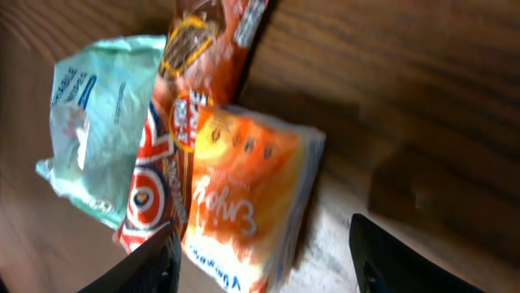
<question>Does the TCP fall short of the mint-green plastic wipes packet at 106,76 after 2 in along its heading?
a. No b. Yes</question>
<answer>b</answer>
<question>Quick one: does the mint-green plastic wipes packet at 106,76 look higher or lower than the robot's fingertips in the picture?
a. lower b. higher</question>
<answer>b</answer>
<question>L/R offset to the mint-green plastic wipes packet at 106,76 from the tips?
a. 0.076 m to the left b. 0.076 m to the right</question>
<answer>a</answer>
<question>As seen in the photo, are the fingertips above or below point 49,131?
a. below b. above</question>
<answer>a</answer>
